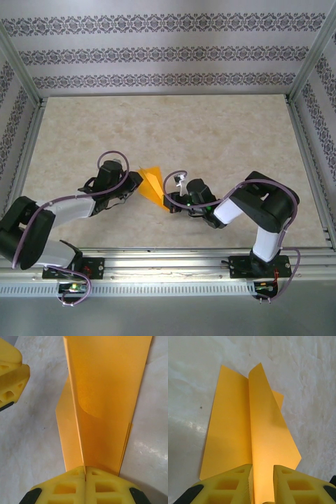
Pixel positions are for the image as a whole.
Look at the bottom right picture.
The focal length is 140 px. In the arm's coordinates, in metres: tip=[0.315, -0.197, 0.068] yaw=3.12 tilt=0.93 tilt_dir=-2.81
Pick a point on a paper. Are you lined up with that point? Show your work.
Paper: at (264, 423)
Spot straight below the gripper: (218, 451)
Offset right in the picture ≈ 0.030 m
Offset up in the picture ≈ 0.026 m
Picture right, in the arm's axes = (cos(yaw), sin(yaw)) = (cos(3.12), sin(3.12)) = (-1.000, 0.022)
Picture up, in the arm's axes = (-sin(yaw), cos(yaw)) = (-0.022, -1.000)
Move = offset right * picture right + offset up * picture up = 0.030 * (-1.000, 0.022) + 0.026 * (-0.022, -1.000) = (-0.031, -0.025) m
Target = tip + move = (0.315, -0.197) + (-0.031, -0.025) = (0.284, -0.222) m
Length of the move = sqrt((-0.031)^2 + (-0.025)^2) = 0.040 m
Lined up (within 0.02 m)? 0.040 >= 0.02, so no
